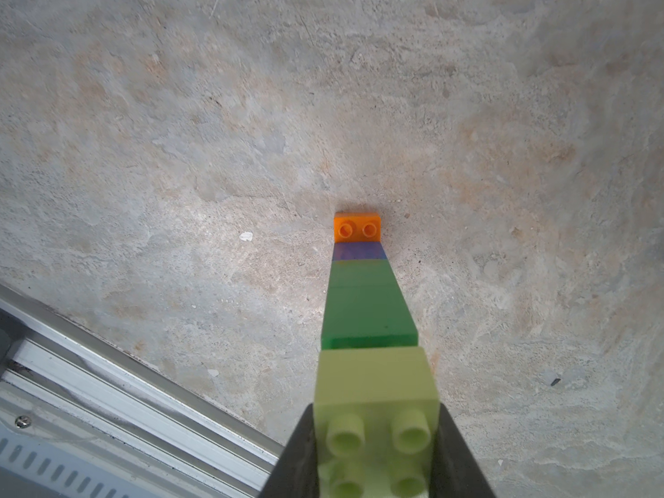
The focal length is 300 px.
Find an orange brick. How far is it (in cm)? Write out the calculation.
Location: (355, 226)
Edge pixels: (334, 227), (380, 227)
Apparent span = 380 - 334 = 46 px
Actual span ~ 3.2 cm
Distance from the camera = focal length * actual span / apparent span = 300 * 3.2 / 46 = 20.9 cm
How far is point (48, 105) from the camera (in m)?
0.190
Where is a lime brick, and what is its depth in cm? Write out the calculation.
Location: (376, 393)
Edge pixels: (314, 422), (437, 422)
Apparent span = 437 - 314 = 123 px
Actual span ~ 3.0 cm
Distance from the camera = focal length * actual span / apparent span = 300 * 3.0 / 123 = 7.3 cm
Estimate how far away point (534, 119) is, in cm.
21.7
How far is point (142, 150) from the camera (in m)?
0.200
